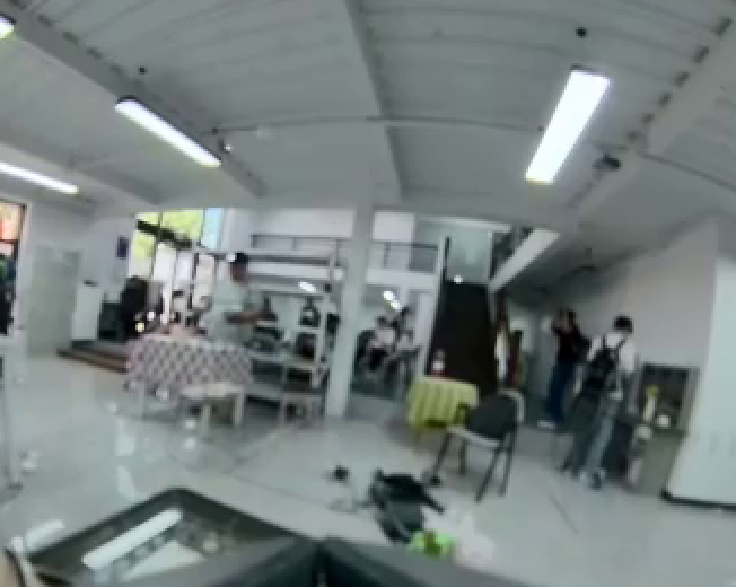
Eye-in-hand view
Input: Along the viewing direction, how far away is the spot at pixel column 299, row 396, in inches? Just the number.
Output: 126.6
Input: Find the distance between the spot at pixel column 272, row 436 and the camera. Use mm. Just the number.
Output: 2683
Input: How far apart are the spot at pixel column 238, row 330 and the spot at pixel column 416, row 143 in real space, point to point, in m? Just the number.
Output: 2.447
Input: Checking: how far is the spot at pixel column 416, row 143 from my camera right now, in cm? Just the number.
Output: 322.3
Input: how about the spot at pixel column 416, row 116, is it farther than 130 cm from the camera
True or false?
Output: true
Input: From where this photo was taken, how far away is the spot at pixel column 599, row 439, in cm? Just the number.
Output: 277.8
